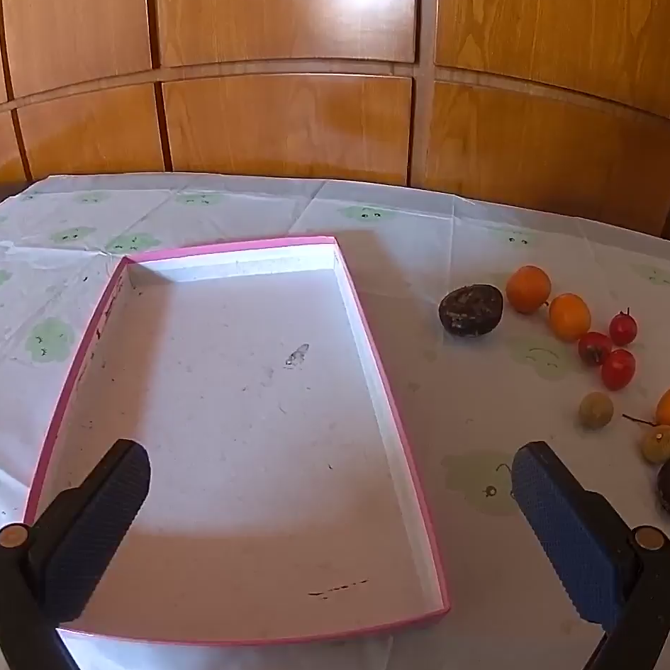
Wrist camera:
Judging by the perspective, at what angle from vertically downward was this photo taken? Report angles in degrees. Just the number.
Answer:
49
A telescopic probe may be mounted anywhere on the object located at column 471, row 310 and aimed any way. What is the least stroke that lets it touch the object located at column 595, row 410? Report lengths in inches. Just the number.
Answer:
3
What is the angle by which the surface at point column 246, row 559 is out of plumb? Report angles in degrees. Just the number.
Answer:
90
